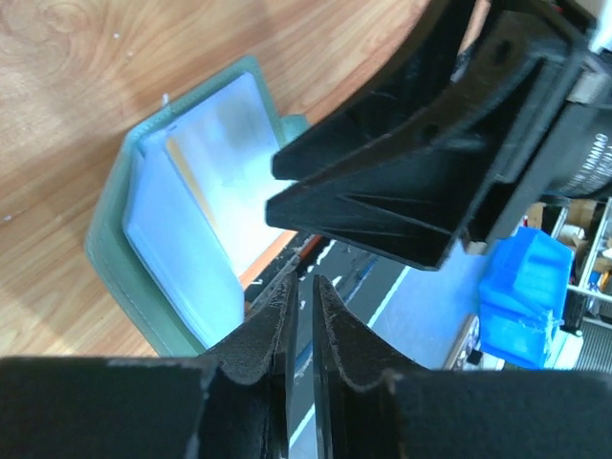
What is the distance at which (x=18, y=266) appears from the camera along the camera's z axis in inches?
6.20

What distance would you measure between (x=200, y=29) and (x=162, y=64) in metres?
0.03

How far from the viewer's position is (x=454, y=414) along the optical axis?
0.03 m

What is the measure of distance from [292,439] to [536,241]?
58.0 centimetres

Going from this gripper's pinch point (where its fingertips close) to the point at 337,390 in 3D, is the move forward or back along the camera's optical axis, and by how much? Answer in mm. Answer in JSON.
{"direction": "back", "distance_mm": 90}

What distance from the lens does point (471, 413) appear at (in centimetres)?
3.1

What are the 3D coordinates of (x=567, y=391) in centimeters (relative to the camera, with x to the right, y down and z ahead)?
(2.1, 1.3, 3.2)

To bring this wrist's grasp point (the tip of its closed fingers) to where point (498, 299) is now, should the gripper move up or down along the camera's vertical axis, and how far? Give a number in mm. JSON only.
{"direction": "down", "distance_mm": 98}

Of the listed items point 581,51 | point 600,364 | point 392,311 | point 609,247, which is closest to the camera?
point 581,51

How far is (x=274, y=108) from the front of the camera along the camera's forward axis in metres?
0.24

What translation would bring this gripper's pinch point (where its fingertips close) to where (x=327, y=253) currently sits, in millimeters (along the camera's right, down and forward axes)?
(17, 0, 173)

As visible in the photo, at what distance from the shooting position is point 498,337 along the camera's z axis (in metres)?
0.74

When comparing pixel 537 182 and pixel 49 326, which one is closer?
pixel 537 182

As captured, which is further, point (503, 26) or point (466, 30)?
point (466, 30)

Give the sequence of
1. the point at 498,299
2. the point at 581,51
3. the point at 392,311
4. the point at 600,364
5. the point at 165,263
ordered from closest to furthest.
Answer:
the point at 581,51 → the point at 165,263 → the point at 392,311 → the point at 498,299 → the point at 600,364

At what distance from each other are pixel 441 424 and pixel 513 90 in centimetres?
12.1

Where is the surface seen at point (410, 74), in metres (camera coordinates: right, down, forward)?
(0.044, -0.066, 0.175)

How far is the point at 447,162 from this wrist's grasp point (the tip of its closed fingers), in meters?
0.07

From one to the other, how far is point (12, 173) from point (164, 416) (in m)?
0.16

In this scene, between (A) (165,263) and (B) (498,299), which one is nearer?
(A) (165,263)

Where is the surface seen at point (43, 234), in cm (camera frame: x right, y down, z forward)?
(-10.3, 0.2, 16.2)

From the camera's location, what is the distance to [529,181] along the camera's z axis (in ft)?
0.48

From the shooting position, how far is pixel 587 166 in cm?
15.4

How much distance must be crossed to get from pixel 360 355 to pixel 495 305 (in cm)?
70.0

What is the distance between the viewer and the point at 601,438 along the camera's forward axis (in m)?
0.03

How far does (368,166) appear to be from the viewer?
0.15 m

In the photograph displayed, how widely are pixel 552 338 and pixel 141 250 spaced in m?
0.77
